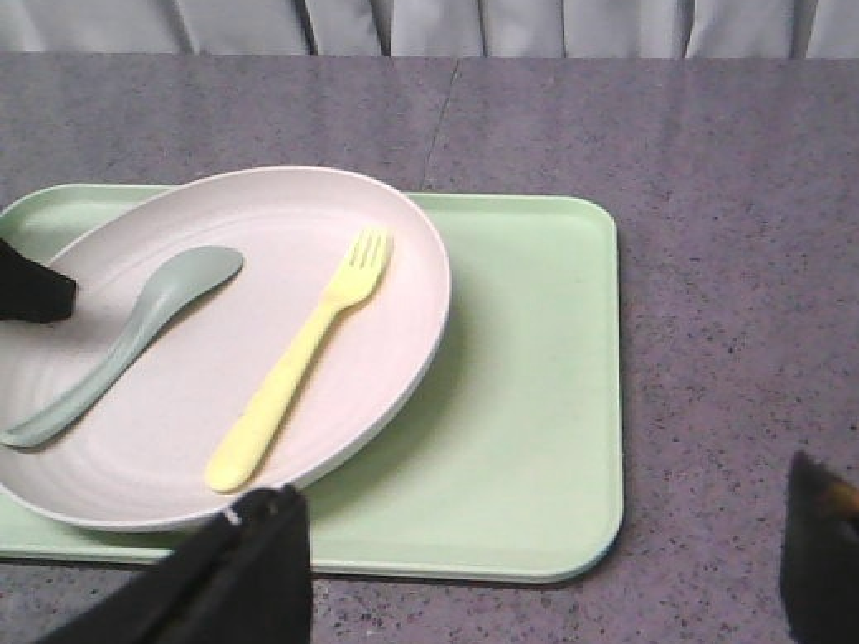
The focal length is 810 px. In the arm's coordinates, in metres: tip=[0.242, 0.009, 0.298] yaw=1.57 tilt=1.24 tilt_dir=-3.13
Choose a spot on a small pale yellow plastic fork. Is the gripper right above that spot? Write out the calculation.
Small pale yellow plastic fork: at (303, 363)
Going straight down, the gripper lands: below the image
Error right in the image ≈ -0.125 m
Error up in the image ≈ 0.233 m
Image right, in the arm's axes = (cos(yaw), sin(yaw)) = (cos(1.57), sin(1.57)) = (0.001, 1.000)
Image up, in the arm's axes = (-sin(yaw), cos(yaw)) = (-1.000, 0.001)
Move = error right × image right + error up × image up = -0.125 × (0.001, 1.000) + 0.233 × (-1.000, 0.001) = (-0.233, -0.125) m
New position = tip + move = (0.242, 0.009) + (-0.233, -0.125) = (0.009, -0.116) m
Distance to move = √((-0.233)² + (-0.125)²) = 0.264 m
Lined up (within 0.02 m)? 0.264 ≥ 0.02, so no
